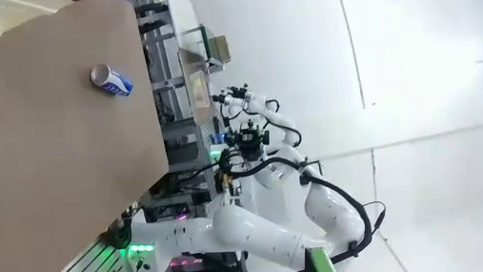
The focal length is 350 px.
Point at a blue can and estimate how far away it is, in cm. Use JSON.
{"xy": [111, 80], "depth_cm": 74.5}
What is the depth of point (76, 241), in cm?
57.7
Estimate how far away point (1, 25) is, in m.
0.313
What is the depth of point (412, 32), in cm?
371.3
